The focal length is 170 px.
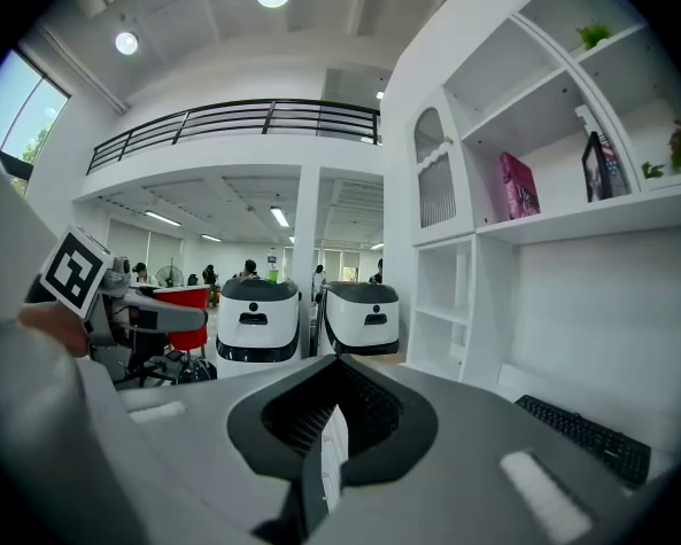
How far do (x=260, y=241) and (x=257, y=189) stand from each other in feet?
7.867

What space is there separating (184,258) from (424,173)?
6494 millimetres

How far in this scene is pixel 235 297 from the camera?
3.003 ft

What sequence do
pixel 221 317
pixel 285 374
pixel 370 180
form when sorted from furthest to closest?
pixel 370 180 → pixel 221 317 → pixel 285 374

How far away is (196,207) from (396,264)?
406.7 centimetres

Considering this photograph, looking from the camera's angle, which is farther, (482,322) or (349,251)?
(349,251)

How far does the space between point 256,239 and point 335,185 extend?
3.356m

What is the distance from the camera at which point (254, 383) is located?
6.9 centimetres

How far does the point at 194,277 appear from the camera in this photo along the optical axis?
14.734ft

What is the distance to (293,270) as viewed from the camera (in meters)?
1.694

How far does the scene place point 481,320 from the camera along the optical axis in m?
0.401

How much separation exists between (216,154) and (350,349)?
255.9 centimetres

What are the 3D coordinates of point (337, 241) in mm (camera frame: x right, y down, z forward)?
(-100, -894, 4939)

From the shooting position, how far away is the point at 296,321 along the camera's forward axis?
1.123 metres

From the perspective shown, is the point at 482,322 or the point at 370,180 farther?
the point at 370,180

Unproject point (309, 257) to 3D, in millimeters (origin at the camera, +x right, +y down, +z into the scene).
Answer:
(-312, -150, 1726)

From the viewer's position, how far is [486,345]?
0.408 m

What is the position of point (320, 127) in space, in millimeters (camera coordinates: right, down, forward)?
(-275, -1992, 1975)

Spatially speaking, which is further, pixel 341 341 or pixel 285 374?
pixel 341 341

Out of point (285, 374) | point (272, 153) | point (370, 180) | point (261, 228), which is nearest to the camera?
point (285, 374)

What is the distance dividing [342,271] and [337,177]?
9.577 feet

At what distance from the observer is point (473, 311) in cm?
39.5

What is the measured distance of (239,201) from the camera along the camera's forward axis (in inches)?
113.06
